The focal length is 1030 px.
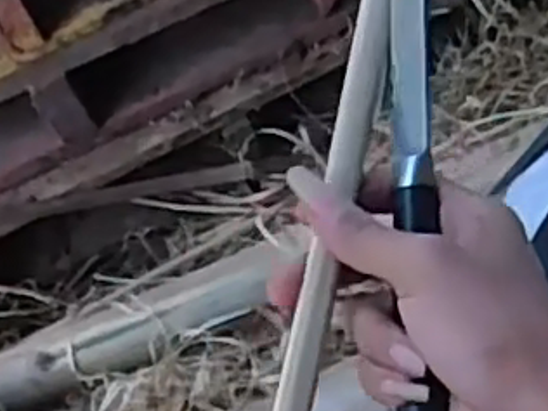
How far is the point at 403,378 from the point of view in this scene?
351 millimetres

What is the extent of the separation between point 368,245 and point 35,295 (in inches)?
29.25

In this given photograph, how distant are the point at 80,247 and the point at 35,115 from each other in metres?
0.162

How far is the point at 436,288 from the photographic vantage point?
337mm

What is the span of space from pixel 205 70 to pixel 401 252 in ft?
2.372

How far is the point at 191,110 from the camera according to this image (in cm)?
105.6

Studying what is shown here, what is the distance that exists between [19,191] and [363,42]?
714mm

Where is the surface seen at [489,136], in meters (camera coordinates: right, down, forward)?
(0.216, -0.070, 1.018)

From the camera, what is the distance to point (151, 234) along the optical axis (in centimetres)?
112.3

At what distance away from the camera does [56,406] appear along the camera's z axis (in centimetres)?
81.6

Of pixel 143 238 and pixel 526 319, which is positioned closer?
pixel 526 319

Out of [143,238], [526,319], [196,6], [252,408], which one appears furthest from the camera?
[143,238]

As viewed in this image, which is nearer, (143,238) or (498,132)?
(498,132)

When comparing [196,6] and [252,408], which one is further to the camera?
[196,6]

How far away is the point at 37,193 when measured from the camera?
105.8 centimetres

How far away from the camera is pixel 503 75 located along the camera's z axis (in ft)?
3.565

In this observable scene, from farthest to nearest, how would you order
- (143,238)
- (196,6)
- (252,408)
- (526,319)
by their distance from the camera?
(143,238) → (196,6) → (252,408) → (526,319)

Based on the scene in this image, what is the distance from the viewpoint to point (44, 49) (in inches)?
37.55

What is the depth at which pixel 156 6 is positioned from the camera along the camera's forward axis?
3.204 ft

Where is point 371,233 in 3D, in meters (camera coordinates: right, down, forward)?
(0.034, 0.010, 0.360)

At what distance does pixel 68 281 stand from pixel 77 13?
299 mm

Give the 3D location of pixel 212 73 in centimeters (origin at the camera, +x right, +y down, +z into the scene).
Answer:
(-6.0, -13.1, 105.0)

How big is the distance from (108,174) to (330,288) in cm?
70.7
